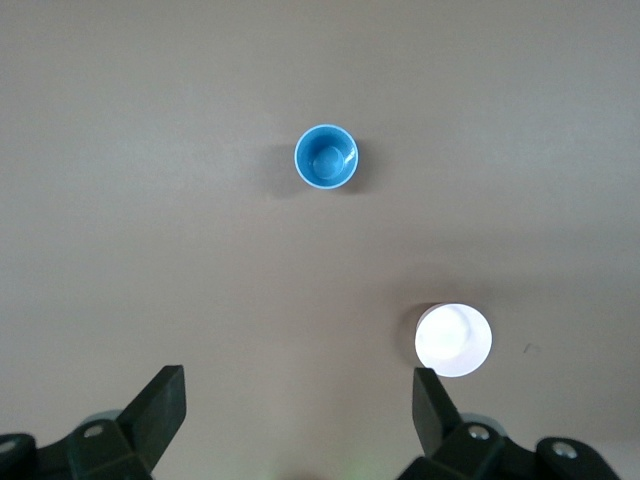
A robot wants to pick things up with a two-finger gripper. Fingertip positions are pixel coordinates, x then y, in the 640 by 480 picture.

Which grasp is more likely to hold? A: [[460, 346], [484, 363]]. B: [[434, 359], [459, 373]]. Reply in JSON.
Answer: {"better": "A", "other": "finger_hits_object"}

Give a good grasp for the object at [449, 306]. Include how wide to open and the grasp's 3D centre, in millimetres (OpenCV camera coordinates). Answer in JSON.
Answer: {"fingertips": [[460, 341], [494, 351]], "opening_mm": 61, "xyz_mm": [256, 170, 640]}

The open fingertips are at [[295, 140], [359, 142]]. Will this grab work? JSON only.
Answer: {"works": true}

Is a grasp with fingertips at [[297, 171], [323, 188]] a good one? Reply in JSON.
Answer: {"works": false, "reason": "finger_hits_object"}

